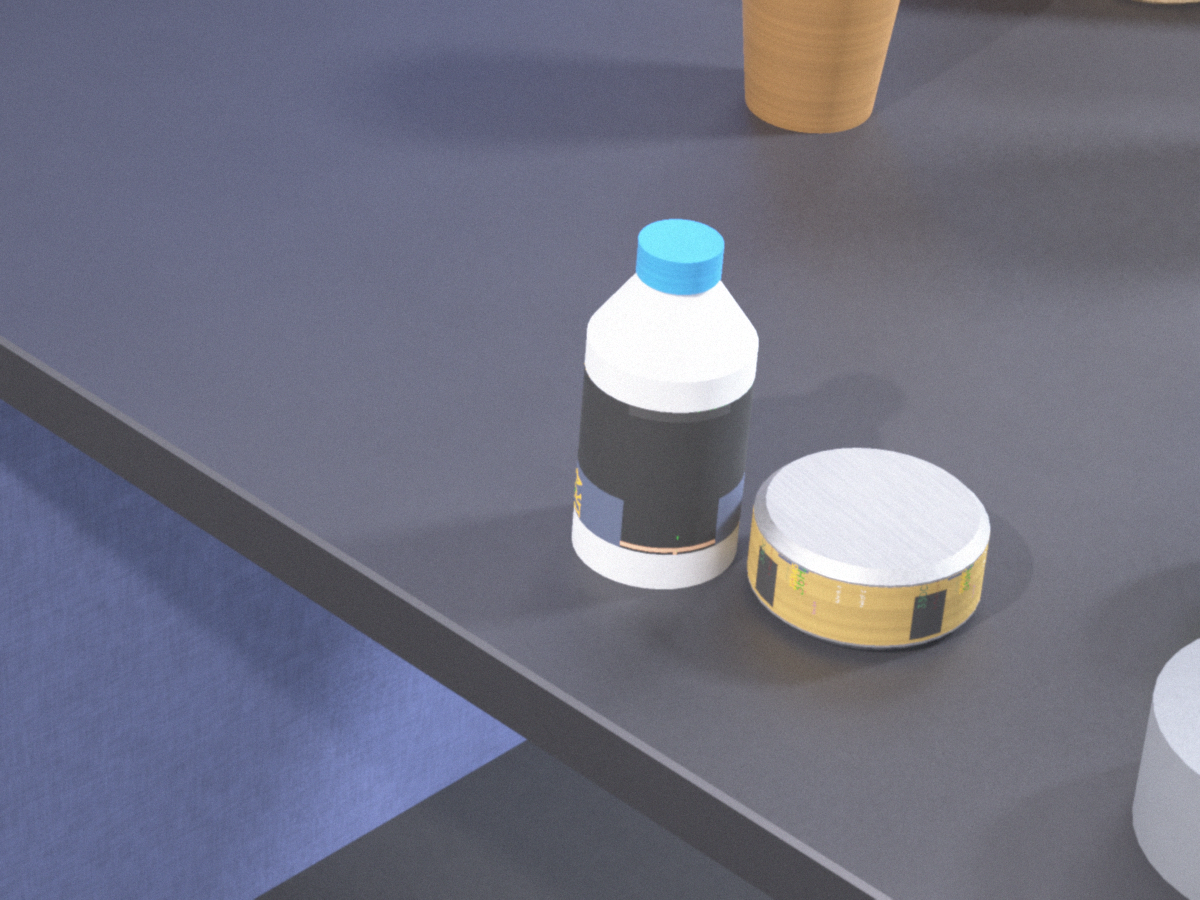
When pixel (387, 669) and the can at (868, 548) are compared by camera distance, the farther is pixel (387, 669).
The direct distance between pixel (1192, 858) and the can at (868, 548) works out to 0.17 m.
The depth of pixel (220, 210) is 1.57 m.
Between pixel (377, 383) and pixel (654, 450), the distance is 0.17 m.
